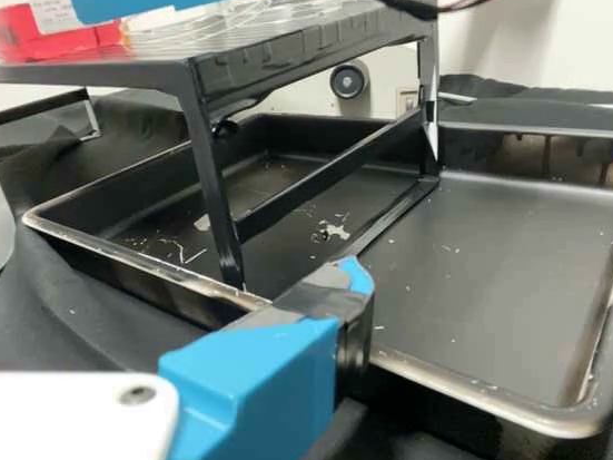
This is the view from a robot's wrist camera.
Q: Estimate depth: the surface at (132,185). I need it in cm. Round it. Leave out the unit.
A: 43
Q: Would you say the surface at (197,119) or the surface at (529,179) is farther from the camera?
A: surface at (529,179)
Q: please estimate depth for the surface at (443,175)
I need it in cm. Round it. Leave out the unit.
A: 43
